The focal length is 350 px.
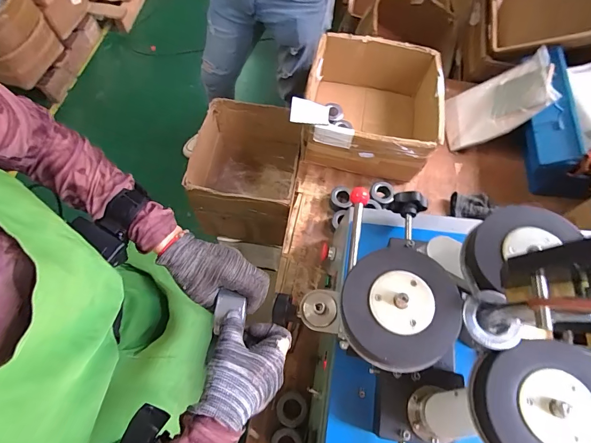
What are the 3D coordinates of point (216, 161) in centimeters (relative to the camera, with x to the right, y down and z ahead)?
(-28.6, -21.5, 125.9)

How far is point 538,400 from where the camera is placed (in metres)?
0.347

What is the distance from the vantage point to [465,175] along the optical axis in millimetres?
1005

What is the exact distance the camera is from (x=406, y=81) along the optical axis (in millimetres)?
1008

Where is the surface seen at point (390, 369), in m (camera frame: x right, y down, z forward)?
(0.109, 0.169, 0.400)

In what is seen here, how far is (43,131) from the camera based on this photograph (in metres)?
0.378

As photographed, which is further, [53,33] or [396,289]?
[53,33]

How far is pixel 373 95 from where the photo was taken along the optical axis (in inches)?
42.41

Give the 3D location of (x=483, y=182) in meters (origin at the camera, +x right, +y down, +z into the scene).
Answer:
(0.564, -0.116, 1.048)

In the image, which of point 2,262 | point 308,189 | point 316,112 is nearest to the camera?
point 2,262

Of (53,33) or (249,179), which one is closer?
(249,179)

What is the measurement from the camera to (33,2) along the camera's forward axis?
155.3cm

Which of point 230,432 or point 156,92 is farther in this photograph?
point 156,92

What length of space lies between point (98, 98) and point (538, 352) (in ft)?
6.830

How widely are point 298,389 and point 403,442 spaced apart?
26.3cm

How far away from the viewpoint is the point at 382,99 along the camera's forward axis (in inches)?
42.46

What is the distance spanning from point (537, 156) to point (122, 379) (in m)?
0.980

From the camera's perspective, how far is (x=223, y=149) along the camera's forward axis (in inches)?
49.02

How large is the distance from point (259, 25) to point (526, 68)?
76.8 centimetres

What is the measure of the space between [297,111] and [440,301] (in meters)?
0.560

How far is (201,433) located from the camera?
0.307 meters

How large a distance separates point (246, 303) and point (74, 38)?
197.9 centimetres

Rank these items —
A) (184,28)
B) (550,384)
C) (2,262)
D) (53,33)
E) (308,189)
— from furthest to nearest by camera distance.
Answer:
(184,28), (53,33), (308,189), (550,384), (2,262)
